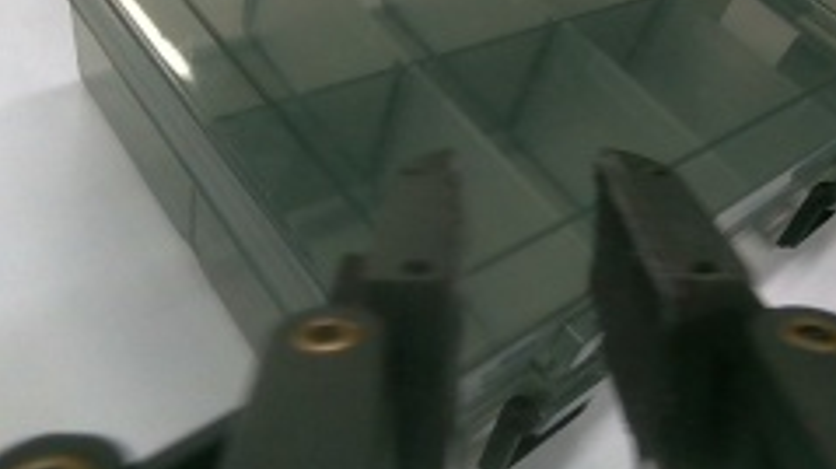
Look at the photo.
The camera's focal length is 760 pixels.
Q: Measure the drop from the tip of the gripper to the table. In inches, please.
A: 2.4 inches
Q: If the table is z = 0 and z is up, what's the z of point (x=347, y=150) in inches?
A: 0.9 inches
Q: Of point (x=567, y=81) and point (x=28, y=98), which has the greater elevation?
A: Point (x=567, y=81)
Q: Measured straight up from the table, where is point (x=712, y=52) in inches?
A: 1.3 inches
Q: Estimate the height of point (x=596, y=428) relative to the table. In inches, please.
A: 0.0 inches
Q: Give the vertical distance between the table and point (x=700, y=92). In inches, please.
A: 0.9 inches
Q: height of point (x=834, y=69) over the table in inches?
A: 1.3 inches
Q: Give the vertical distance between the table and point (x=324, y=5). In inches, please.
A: 1.5 inches
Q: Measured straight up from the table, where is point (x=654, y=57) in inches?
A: 0.8 inches
